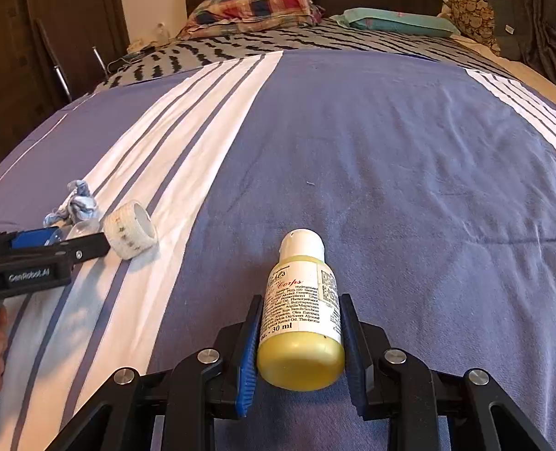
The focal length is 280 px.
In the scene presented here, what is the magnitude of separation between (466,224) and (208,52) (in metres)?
0.949

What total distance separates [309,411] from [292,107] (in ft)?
1.027

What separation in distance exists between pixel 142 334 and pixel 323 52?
25.74 inches

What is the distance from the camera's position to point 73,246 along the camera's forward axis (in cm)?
15.5

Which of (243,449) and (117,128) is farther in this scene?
(117,128)

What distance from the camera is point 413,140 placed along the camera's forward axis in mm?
253

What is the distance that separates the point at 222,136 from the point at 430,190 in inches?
8.29

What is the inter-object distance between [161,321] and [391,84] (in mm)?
436

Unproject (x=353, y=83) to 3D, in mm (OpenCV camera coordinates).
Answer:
(110, -215, 377)

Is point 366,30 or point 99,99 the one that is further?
point 366,30

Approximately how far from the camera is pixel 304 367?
0.276 ft

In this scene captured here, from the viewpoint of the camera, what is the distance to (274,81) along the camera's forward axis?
0.411 meters

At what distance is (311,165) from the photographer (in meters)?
0.229

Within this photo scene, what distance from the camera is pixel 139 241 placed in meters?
0.164

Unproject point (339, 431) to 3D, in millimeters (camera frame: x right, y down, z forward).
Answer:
(24, 84, 91)

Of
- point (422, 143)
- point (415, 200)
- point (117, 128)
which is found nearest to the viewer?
point (415, 200)

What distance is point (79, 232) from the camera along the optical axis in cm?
21.1

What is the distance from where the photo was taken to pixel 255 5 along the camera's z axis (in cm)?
99.8

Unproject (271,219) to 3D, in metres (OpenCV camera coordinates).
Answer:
(-0.004, -0.004, 0.189)

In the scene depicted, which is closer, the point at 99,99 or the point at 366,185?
the point at 366,185

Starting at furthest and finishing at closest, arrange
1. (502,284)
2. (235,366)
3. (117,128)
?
(117,128), (502,284), (235,366)

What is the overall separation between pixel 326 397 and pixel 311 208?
12.2 cm

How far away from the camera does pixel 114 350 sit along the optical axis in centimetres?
13.1
